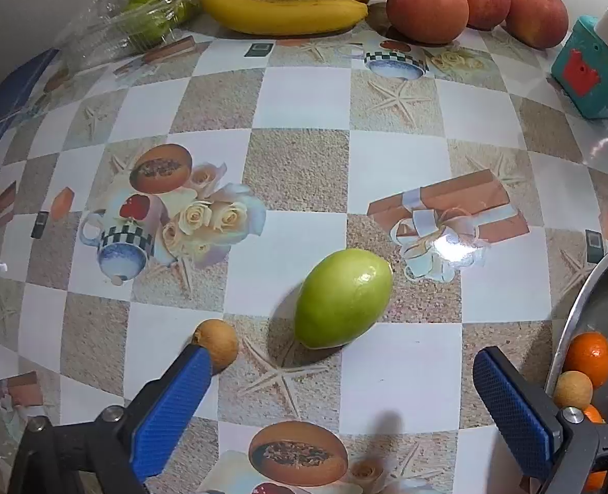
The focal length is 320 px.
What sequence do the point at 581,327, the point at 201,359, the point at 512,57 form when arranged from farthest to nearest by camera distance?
the point at 512,57
the point at 581,327
the point at 201,359

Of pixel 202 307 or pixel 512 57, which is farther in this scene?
pixel 512 57

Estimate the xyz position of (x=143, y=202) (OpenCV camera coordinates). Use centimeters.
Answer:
(-11.3, -3.1, 20.0)

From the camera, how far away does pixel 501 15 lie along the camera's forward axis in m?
0.209

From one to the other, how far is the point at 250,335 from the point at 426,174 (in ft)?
0.473

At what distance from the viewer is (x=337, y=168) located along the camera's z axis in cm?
19.2

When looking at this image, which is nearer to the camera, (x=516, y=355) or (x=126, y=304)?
(x=516, y=355)

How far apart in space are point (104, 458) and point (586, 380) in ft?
0.676

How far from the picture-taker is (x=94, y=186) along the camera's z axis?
8.27 inches

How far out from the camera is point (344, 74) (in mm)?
216

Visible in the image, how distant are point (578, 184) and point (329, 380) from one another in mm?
233

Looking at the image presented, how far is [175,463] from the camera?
0.477 feet

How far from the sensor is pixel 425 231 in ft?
0.574

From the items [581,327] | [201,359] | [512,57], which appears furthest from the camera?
[512,57]

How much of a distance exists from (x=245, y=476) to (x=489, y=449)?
0.141 m

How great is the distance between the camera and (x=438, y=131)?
0.638ft

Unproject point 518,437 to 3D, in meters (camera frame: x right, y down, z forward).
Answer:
(0.061, 0.056, 0.063)

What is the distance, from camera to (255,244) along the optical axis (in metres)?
0.182

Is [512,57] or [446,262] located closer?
[446,262]

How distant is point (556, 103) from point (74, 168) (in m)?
0.439

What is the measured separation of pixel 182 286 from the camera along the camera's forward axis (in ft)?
0.588

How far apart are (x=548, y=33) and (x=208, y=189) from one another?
1.201ft

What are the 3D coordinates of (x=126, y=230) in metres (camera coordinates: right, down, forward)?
(-0.123, -0.012, 0.193)
